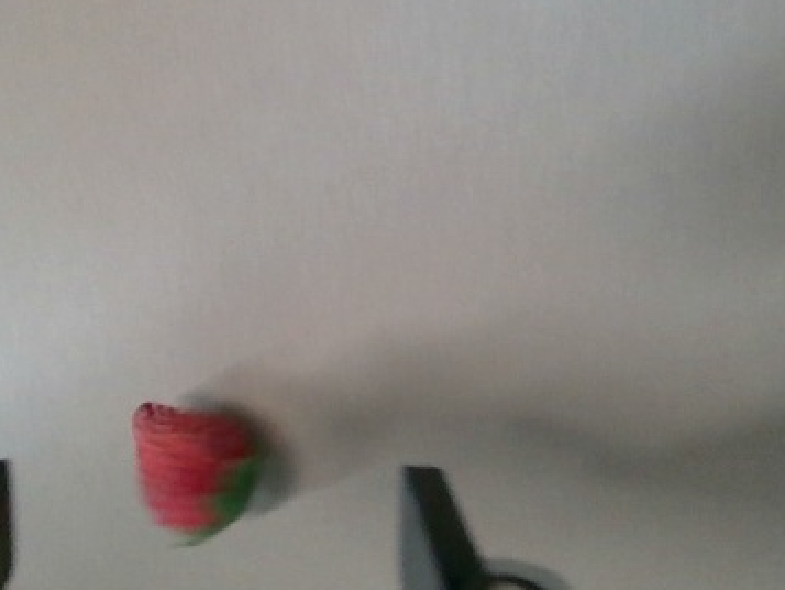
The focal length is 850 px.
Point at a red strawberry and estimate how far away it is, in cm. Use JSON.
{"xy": [201, 459], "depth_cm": 22.1}
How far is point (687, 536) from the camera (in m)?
0.172
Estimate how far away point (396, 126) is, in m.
0.189
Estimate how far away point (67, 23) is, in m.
0.238
